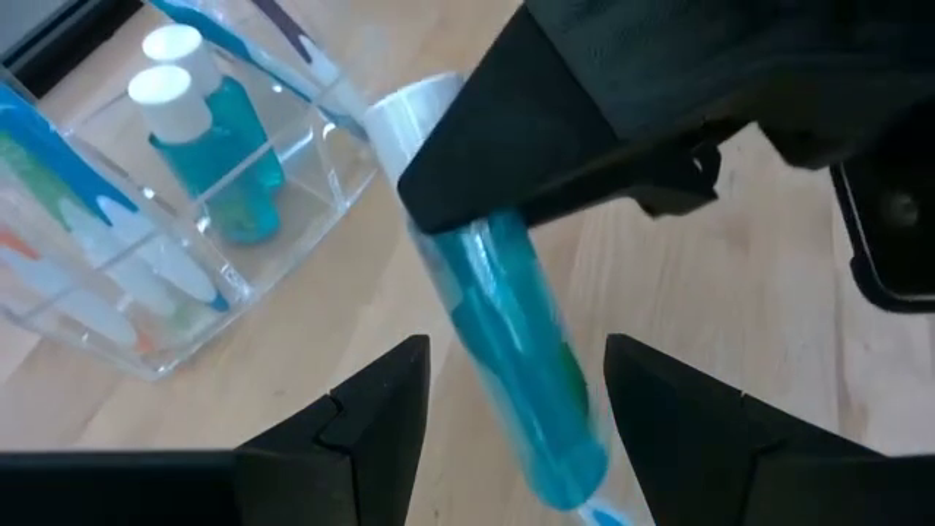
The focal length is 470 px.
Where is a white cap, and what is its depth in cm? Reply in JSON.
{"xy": [177, 114], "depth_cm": 18.0}
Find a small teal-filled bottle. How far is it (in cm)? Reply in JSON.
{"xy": [199, 146], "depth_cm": 19.2}
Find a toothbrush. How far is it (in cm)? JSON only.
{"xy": [31, 136], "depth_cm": 16.4}
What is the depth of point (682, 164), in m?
0.124
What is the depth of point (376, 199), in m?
0.272
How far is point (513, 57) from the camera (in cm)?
7.7
